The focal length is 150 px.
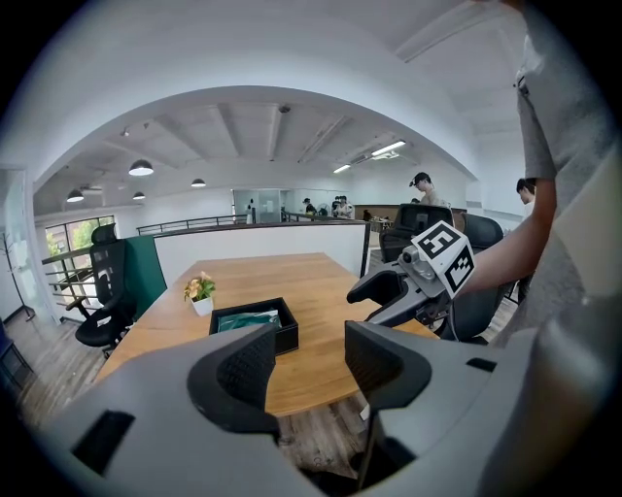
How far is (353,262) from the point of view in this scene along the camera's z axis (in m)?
1.41

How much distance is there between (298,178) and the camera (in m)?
5.64

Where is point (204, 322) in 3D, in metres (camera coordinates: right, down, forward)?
(-0.356, 0.251, 0.400)

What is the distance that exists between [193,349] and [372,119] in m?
2.07

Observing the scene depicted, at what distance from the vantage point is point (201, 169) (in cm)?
450.4

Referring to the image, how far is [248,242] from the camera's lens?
1.05 meters

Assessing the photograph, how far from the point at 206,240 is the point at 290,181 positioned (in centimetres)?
536.3

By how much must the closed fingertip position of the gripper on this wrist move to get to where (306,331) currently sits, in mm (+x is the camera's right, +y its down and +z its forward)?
(-19, 200, 301)

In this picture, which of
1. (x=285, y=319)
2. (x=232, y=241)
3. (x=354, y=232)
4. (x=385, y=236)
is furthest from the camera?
(x=354, y=232)

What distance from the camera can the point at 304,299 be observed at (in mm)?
579

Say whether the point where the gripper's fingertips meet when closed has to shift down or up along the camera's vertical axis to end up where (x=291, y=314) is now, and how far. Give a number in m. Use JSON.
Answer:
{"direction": "down", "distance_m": 0.118}

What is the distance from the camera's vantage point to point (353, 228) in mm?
1298

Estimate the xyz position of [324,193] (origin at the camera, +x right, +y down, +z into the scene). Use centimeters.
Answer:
(56.9, -226.7, 578.2)

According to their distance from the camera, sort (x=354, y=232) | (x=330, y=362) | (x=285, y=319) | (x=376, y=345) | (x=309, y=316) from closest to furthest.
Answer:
1. (x=376, y=345)
2. (x=330, y=362)
3. (x=285, y=319)
4. (x=309, y=316)
5. (x=354, y=232)

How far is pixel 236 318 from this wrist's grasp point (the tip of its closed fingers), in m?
0.31

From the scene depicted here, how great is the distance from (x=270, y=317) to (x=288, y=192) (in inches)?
229.21

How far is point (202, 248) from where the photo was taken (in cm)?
96.8

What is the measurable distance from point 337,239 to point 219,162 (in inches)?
236.44

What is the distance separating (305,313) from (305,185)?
6009mm

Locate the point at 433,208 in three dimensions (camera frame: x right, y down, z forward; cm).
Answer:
(64.7, -21.3, 61.9)

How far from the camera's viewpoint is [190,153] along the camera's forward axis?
3647 mm

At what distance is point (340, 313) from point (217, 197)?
20.419 feet

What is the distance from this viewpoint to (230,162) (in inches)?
188.93

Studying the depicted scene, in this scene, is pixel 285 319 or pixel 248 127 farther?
pixel 248 127

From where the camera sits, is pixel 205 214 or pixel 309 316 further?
pixel 205 214

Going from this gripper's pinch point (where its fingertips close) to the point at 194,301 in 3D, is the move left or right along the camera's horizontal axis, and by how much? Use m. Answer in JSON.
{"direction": "left", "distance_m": 0.405}

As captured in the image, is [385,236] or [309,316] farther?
[385,236]
